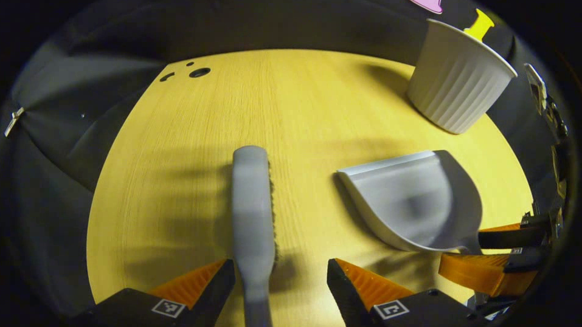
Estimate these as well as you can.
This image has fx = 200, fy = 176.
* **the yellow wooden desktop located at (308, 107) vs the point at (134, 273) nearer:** the point at (134, 273)
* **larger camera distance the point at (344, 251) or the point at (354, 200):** the point at (354, 200)
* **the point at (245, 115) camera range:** 28.9 centimetres
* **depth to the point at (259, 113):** 29.3 centimetres
